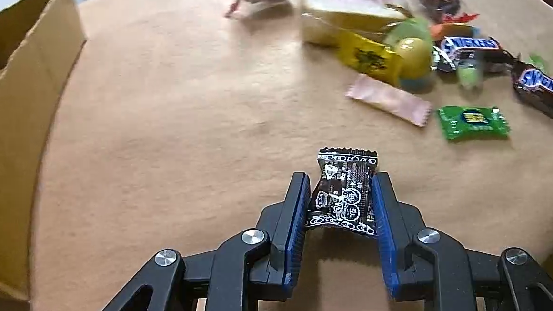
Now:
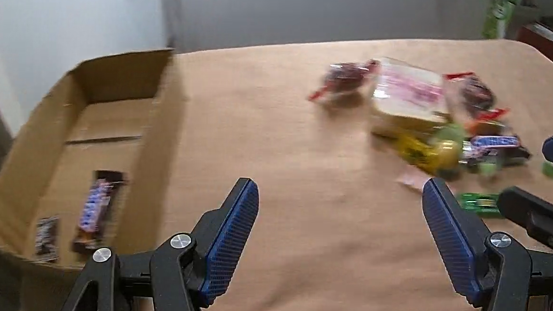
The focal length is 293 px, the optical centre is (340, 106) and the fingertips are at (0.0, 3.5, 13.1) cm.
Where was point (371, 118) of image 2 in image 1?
[303, 24]
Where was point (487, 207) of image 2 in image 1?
[477, 124]
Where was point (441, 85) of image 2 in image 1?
out of view
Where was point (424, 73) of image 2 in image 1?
out of view
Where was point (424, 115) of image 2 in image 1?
[374, 11]
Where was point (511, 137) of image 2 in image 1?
[489, 40]
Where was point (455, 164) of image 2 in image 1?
[424, 69]
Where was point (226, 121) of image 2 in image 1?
[124, 54]
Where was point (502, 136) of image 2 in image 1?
[479, 38]
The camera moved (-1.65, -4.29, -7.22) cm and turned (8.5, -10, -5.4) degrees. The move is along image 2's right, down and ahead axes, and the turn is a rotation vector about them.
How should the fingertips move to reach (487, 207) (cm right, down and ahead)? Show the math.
Same point in image 1: (477, 124)
Lens distortion: too large to triangulate
Depth ≈ 21.5 cm
Right of the camera ≈ 12.4 cm
Down from the camera ≈ 8.6 cm
Offset = (right, down, depth) - fingertips = (12.4, 8.6, 21.5) - (0.0, 3.5, 13.1) = (12.4, 5.1, 8.4) cm
Would the fingertips close on that exact spot? no
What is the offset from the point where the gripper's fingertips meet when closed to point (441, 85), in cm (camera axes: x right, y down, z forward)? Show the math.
Same point in image 1: out of view, so can't triangulate
Depth ≈ 32.3 cm
Right of the camera ≈ 11.6 cm
Down from the camera ≈ -2.4 cm
Offset = (right, down, depth) - fingertips = (11.6, -2.4, 32.3) - (0.0, 3.5, 13.1) = (11.6, -5.9, 19.2) cm
Would the fingertips close on that exact spot? no
